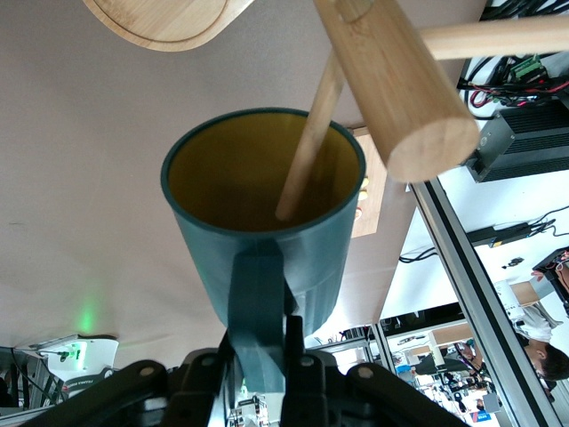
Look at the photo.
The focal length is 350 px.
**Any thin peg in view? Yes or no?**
Yes.

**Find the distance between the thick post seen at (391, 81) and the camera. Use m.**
About 0.087 m.

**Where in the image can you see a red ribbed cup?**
Not visible.

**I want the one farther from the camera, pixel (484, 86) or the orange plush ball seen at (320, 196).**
Not in frame.

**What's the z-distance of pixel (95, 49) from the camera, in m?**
About 0.335 m.

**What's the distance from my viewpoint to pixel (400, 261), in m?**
About 1.009 m.

